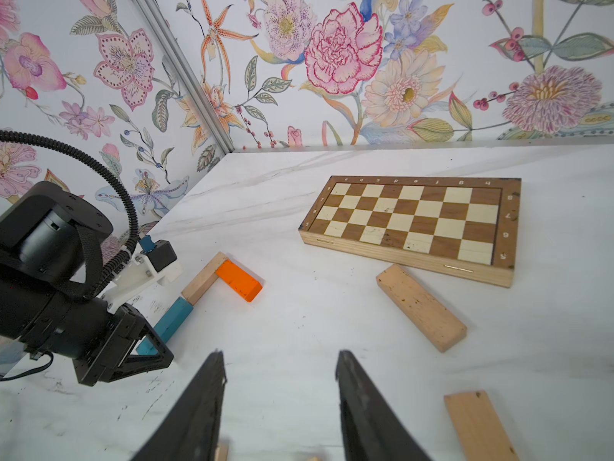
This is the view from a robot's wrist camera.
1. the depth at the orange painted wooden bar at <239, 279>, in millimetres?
Estimated at 384 mm.
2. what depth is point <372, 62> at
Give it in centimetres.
Maybe 45.3 cm.
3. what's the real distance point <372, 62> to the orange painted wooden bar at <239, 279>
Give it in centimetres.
They're about 40.9 cm apart.
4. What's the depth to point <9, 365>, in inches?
Close to 18.8 in.
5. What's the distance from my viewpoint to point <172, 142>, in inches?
It's 26.3 in away.
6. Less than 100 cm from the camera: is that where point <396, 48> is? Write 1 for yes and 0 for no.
1
